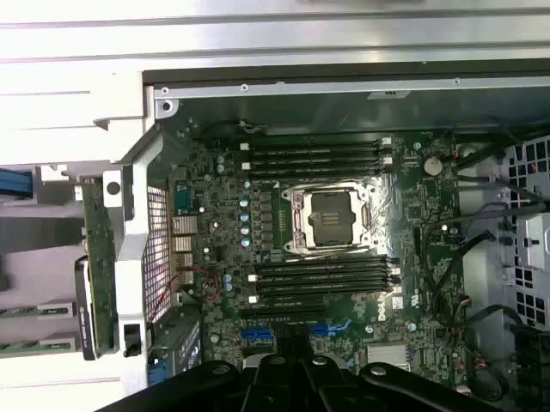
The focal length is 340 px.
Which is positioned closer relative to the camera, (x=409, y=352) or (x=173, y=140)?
(x=173, y=140)

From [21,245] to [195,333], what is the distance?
0.551 feet

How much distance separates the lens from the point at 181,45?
383 millimetres

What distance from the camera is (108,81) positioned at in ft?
0.69

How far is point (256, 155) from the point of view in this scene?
0.36 meters

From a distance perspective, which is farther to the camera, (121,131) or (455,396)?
(121,131)

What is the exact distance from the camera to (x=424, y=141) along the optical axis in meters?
0.37

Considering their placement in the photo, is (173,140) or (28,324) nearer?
(173,140)

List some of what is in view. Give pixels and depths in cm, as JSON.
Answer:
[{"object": "CPU socket", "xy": [331, 218], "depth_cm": 35.8}]

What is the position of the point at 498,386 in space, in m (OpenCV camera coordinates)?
(0.239, 0.188, 0.356)

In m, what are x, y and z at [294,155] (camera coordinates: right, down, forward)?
(0.021, -0.058, 0.360)

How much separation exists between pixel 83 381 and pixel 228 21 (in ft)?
1.43

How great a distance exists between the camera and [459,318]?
361mm

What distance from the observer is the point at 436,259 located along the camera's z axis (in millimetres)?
362

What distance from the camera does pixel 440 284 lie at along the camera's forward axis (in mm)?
346

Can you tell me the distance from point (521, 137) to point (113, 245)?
44.5 centimetres

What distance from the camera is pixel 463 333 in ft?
1.19

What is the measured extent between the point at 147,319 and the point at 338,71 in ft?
0.67
